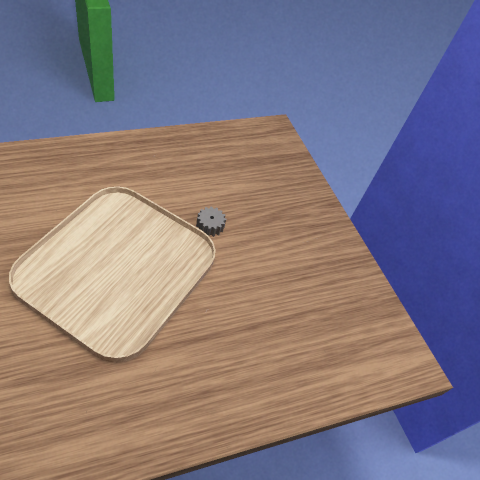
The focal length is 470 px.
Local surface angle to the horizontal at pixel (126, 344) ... 0 degrees
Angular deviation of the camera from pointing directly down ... 39 degrees
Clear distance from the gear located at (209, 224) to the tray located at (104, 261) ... 0.2 inches
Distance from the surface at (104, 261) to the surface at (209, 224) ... 5.9 inches
